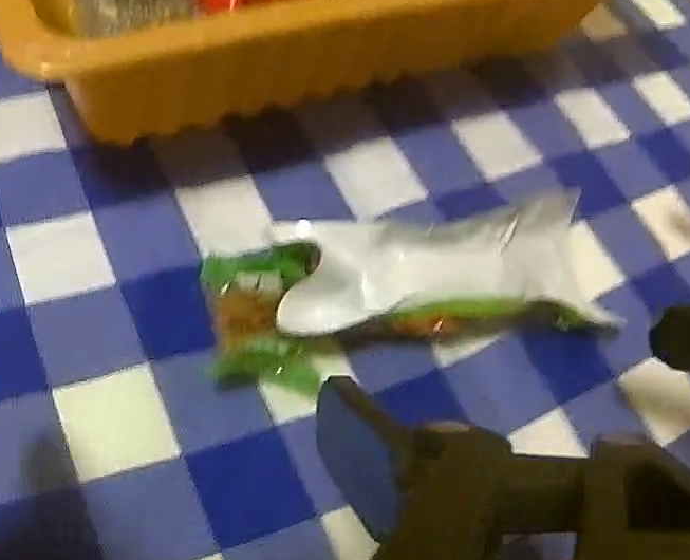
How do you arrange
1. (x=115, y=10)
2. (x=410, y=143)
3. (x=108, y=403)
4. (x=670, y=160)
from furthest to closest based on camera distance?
(x=670, y=160)
(x=410, y=143)
(x=115, y=10)
(x=108, y=403)

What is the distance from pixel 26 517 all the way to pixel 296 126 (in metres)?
0.162

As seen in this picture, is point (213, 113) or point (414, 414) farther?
point (213, 113)

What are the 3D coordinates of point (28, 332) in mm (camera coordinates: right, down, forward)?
(-87, 16, 207)

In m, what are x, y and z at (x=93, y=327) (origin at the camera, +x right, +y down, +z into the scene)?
(-0.070, 0.014, 0.214)

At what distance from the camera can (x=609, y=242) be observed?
0.920ft

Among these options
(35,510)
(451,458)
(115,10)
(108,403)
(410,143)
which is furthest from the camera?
(410,143)

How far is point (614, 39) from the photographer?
0.357 m

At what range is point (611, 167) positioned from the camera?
30.4 cm

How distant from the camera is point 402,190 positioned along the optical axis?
271mm

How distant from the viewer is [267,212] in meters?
0.253

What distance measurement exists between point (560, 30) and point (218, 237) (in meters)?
0.182

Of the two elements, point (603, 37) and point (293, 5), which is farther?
point (603, 37)

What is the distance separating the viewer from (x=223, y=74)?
0.774ft

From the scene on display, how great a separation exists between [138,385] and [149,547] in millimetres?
46

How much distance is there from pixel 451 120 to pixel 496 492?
0.723 feet

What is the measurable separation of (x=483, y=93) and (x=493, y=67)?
0.020 meters

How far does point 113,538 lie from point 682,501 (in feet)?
0.465

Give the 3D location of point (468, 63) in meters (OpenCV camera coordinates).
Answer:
(0.054, -0.087, 0.316)

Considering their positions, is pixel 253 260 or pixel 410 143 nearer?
pixel 253 260

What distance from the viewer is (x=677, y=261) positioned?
0.932ft

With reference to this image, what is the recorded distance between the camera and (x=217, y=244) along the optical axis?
0.791ft

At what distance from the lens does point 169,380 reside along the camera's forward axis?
211 mm
